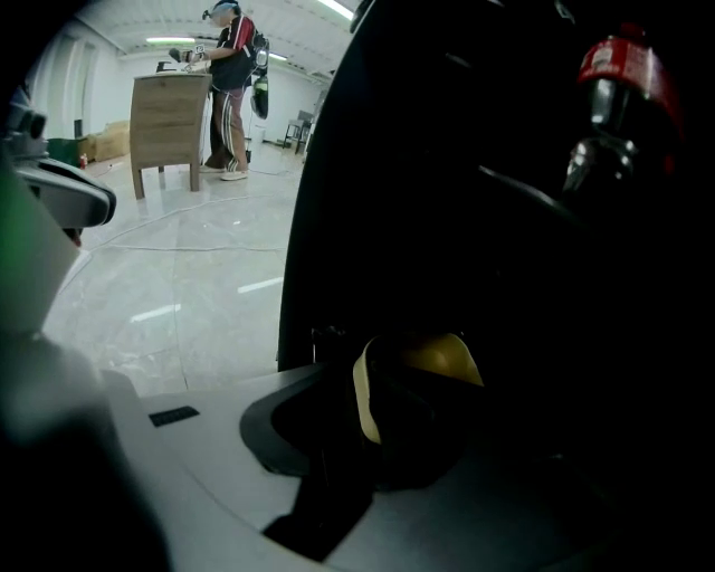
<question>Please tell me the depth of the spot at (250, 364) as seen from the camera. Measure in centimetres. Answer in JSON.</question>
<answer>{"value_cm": 35.1}</answer>
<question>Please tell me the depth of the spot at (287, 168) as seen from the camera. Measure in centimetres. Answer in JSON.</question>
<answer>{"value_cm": 185.7}</answer>
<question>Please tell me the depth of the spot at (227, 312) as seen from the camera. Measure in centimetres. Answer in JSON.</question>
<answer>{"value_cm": 41.3}</answer>
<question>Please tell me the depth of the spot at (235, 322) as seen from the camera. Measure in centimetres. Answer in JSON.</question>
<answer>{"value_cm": 40.5}</answer>
